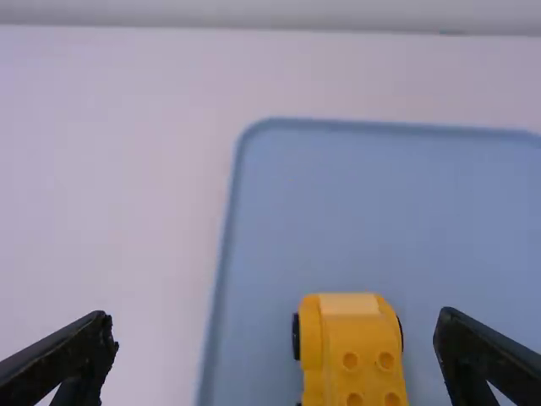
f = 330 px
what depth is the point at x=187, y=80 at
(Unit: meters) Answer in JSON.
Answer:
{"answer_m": 0.327}
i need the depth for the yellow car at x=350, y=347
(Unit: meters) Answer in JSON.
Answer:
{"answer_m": 0.155}
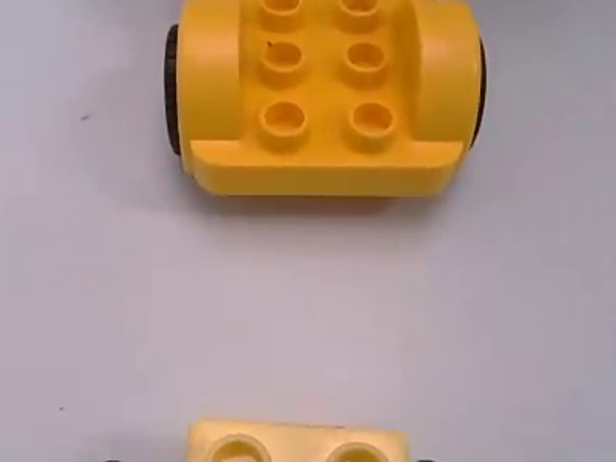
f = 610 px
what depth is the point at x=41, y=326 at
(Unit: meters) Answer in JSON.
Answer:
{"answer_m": 0.112}
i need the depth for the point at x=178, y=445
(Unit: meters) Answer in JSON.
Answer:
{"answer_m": 0.102}
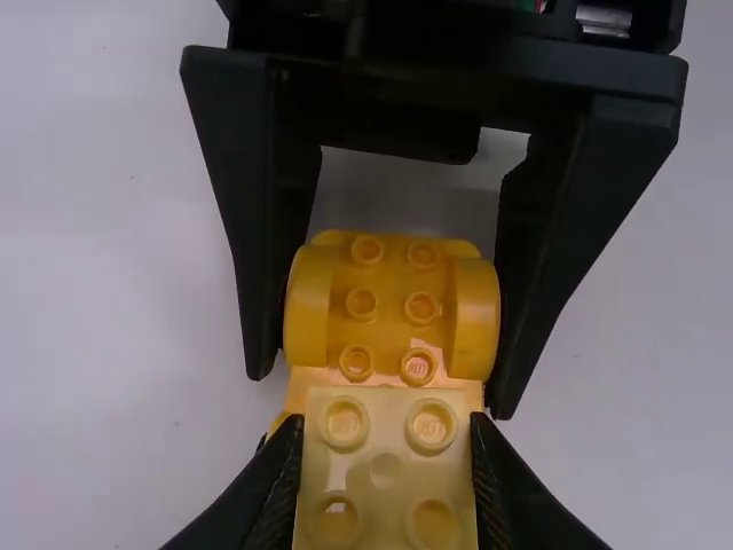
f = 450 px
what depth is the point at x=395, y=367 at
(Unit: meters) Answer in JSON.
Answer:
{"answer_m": 0.107}
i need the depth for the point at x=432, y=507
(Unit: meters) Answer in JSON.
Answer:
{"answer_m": 0.086}
